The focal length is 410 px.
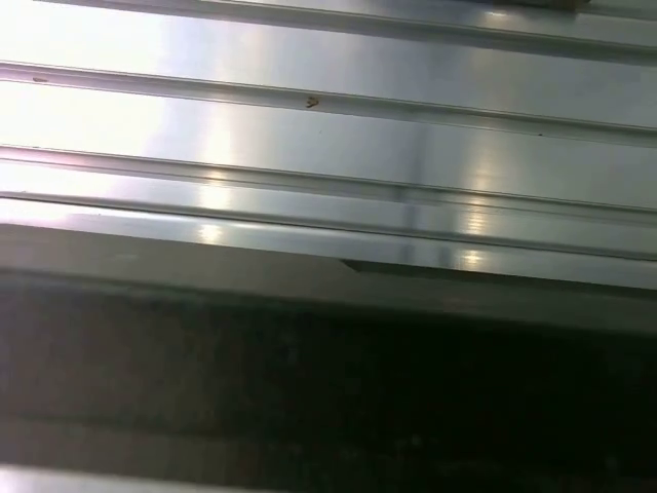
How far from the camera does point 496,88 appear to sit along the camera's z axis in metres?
0.195

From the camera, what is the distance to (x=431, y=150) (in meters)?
0.198

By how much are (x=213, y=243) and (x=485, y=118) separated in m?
0.147

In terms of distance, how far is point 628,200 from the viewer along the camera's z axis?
20.1 cm

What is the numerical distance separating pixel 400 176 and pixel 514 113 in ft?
0.205

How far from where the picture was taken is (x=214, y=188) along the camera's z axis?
0.666 feet

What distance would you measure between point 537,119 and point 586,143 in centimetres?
2.8

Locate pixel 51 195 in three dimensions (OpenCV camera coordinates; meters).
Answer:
(-0.135, -0.027, 0.199)

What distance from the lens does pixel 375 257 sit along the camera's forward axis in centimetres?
20.8

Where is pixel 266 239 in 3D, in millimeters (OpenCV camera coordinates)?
(-30, -6, 205)

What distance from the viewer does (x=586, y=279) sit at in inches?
8.50

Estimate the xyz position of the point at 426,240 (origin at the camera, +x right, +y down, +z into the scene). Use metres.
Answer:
(0.051, -0.005, 0.207)

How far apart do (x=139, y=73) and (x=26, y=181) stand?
0.252ft

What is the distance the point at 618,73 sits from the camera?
0.195m

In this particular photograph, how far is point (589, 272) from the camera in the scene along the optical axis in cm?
21.5

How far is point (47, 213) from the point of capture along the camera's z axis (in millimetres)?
201

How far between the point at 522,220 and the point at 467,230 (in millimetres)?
29

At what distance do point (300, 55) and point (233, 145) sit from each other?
5.3 centimetres
